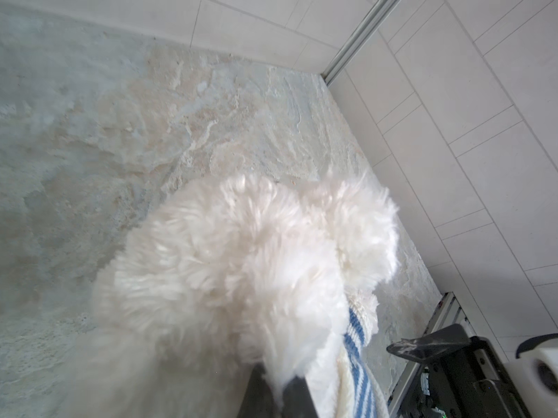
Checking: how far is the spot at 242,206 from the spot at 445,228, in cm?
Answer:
74.9 centimetres
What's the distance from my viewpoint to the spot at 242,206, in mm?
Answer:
86 millimetres
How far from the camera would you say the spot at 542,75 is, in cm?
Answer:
49.4 centimetres
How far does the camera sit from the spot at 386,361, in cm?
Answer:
42.5 centimetres
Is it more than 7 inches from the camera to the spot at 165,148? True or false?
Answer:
true
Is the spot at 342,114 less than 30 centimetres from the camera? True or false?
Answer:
false
